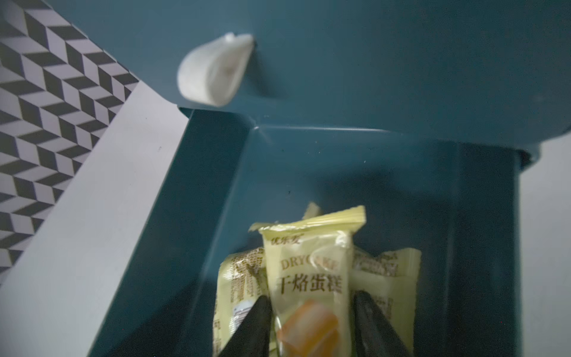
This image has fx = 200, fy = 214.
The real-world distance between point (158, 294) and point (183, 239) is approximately 36 mm.
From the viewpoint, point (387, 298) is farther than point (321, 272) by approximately 26 mm.
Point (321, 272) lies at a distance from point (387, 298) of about 50 mm.
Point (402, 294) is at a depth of 102 mm.
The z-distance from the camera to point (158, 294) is 136 mm.
